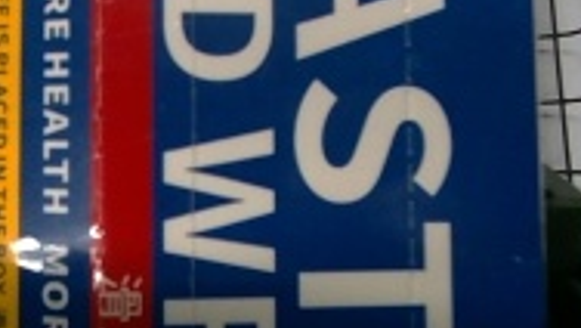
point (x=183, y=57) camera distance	5 cm
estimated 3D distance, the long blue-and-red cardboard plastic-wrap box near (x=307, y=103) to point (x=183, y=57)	1 cm
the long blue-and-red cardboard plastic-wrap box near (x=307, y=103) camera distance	6 cm
